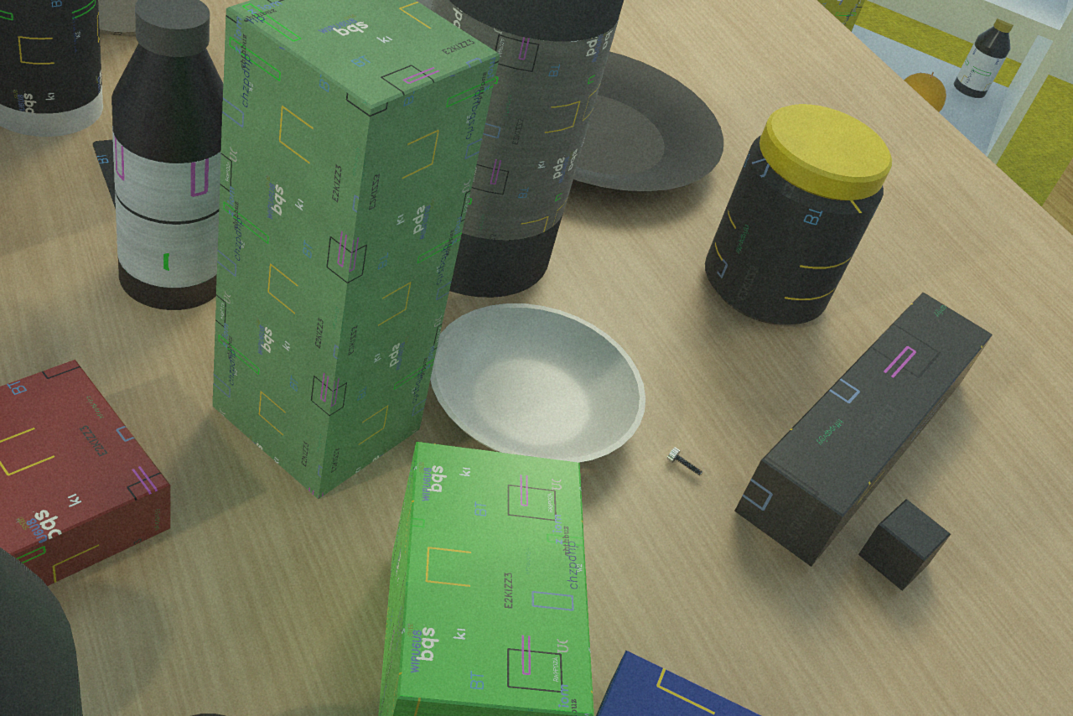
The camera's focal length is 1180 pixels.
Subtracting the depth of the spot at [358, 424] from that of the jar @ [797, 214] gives 10.9 centimetres.
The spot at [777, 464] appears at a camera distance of 53.4 centimetres.
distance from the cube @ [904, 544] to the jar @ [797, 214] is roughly 17.8 centimetres
